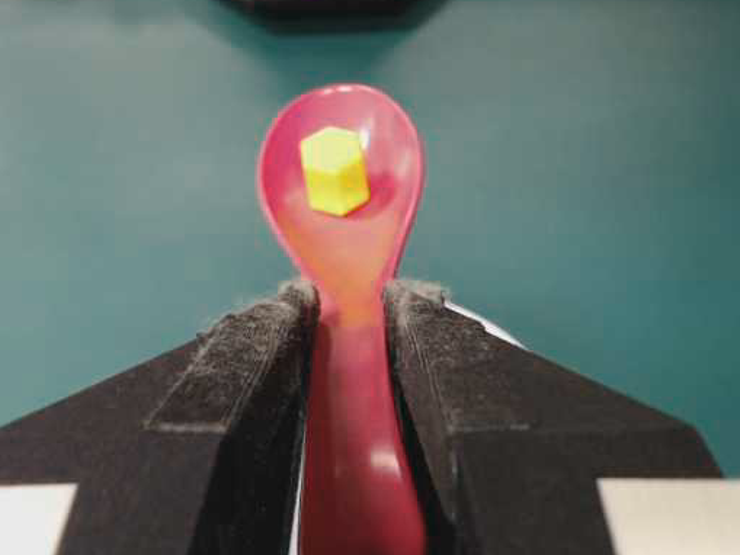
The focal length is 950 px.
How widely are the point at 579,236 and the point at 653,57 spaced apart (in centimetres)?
17.8

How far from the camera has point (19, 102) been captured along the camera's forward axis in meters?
0.57

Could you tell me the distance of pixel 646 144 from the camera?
54.0 cm

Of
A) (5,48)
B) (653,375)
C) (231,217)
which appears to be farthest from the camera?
(5,48)

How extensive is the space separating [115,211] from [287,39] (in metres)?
0.18

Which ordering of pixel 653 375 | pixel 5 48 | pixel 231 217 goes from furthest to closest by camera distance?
pixel 5 48 > pixel 231 217 > pixel 653 375

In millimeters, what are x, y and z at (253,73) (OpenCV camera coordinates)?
(-72, -127, 587)

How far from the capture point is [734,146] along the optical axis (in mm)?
539

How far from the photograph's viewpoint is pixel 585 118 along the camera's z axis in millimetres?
556

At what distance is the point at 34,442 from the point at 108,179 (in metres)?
0.44

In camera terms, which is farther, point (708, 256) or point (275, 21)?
point (275, 21)

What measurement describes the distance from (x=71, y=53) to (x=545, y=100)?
0.30 m

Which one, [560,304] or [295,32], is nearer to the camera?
[560,304]

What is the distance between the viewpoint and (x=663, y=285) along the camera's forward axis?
464mm

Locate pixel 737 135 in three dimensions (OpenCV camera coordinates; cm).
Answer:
(21.2, -8.2, 54.5)

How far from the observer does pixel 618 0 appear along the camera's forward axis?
0.65m

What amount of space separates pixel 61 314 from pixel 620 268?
0.27 m

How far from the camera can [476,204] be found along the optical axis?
1.655 feet

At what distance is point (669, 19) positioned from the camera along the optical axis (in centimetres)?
63.0

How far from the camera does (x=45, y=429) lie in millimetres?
100

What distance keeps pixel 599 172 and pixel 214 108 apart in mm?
227

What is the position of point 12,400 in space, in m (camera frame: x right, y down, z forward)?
(-0.158, 0.054, 0.416)
